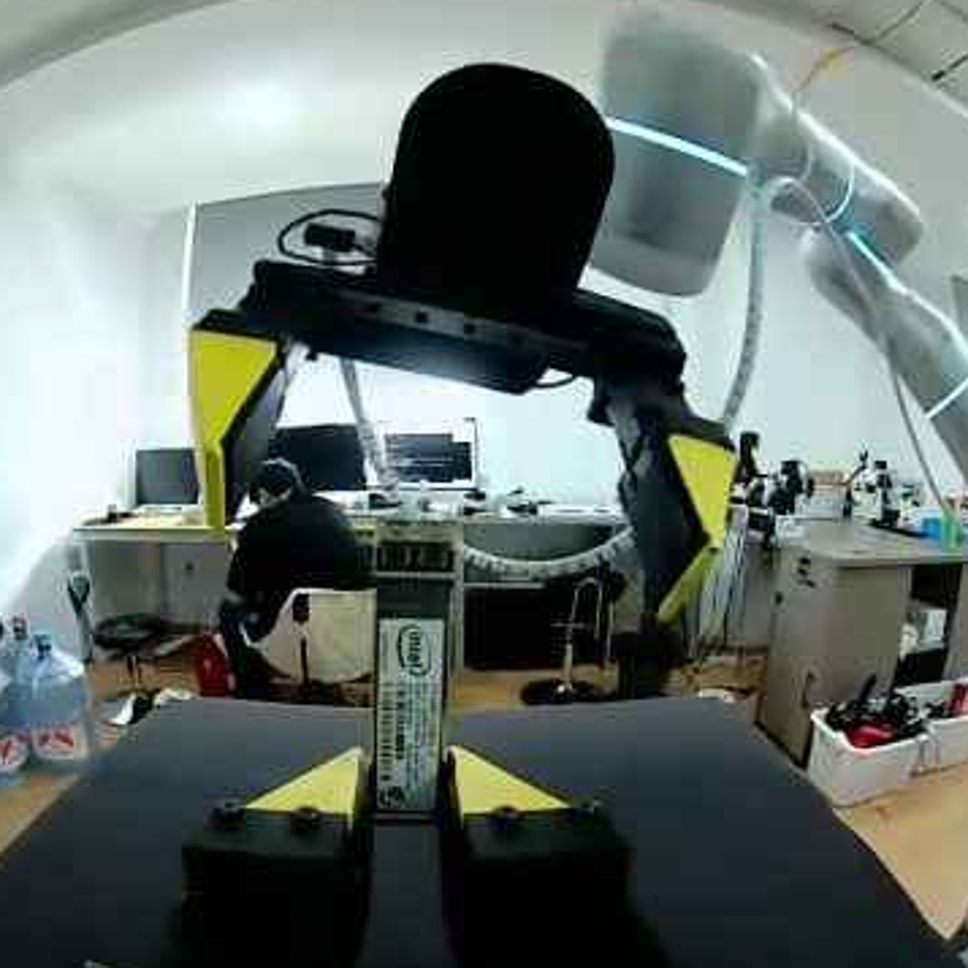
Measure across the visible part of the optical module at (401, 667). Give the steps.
Real size ≈ 1.5 cm
Edge pixels: (375, 667), (448, 668)
Size in the image = √((448 - 375)² + (668 - 667)²) = 73 px
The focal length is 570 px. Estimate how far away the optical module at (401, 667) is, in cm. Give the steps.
Depth = focal length · real size / size in the image = 570 · 1.5 / 73 = 11.7 cm
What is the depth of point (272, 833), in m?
0.08
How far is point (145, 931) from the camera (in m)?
0.28
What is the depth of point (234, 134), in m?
2.16
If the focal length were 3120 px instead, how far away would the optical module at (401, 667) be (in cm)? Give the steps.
Depth = focal length · real size / size in the image = 3120 · 1.5 / 73 = 64.1 cm
